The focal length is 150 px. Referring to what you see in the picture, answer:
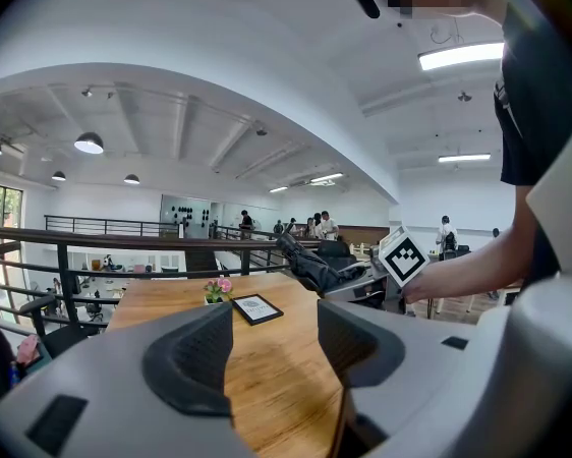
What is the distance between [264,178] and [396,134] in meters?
4.540

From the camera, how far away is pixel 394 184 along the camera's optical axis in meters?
3.632

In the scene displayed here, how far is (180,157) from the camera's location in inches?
184.85

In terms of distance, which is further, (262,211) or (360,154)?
(262,211)

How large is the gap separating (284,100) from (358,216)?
4.592 meters

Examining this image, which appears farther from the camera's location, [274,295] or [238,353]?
[274,295]

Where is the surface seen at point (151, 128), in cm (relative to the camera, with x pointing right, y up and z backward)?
(-368.6, 282.6, -287.1)

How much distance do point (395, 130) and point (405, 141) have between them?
0.580m

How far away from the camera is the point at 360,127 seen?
2.349 m

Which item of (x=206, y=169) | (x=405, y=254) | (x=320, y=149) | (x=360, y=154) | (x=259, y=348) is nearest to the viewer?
(x=405, y=254)

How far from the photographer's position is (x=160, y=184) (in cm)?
452.5

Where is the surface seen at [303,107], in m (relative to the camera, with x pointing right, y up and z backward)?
(0.215, 1.315, -1.407)

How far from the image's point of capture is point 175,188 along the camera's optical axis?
4899mm

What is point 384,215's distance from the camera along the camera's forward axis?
450.1 cm

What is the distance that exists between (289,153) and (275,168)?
127.0 cm

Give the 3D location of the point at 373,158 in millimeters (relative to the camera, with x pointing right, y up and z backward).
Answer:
(1691, 1351, -2625)

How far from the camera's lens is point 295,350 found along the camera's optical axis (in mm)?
385

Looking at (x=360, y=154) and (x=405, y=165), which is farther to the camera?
(x=405, y=165)

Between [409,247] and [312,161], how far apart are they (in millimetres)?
5054

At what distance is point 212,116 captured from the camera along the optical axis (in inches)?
115.57

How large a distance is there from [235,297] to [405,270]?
0.660m

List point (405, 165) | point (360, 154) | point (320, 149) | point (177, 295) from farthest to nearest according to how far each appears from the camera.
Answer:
point (405, 165) → point (360, 154) → point (320, 149) → point (177, 295)

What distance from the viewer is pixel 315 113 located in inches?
60.14
